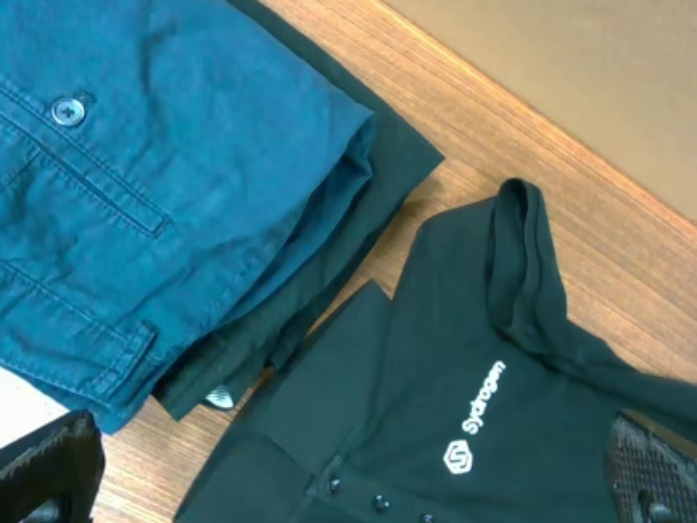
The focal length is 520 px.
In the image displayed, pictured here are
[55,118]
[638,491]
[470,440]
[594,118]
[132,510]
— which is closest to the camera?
[638,491]

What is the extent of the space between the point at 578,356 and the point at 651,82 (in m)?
0.23

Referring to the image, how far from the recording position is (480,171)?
46.5cm

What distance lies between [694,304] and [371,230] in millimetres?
351

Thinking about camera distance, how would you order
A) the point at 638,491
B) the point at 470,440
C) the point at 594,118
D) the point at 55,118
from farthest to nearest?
the point at 594,118
the point at 470,440
the point at 55,118
the point at 638,491

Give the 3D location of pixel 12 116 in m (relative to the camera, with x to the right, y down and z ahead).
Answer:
(-0.166, -0.072, 0.258)

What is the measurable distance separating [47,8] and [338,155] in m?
0.17

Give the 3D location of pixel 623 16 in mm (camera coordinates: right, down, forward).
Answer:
(202, -180, 373)

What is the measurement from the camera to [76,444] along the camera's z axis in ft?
0.29

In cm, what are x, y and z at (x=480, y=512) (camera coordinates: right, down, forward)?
(9.8, 18.6, 38.7)

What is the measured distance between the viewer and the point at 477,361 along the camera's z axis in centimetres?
41.5

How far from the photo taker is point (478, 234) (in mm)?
439

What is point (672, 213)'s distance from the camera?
0.51 m

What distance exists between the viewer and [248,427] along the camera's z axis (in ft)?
1.14

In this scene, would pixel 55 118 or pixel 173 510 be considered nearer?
pixel 55 118

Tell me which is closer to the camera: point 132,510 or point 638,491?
point 638,491

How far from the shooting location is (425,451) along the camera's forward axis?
0.38m

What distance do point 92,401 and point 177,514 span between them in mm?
117

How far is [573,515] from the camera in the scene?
0.41 metres

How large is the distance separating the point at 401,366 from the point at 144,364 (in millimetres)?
192

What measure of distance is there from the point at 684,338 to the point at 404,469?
305 millimetres

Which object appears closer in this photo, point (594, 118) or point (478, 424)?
point (478, 424)

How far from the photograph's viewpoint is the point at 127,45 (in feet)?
0.92
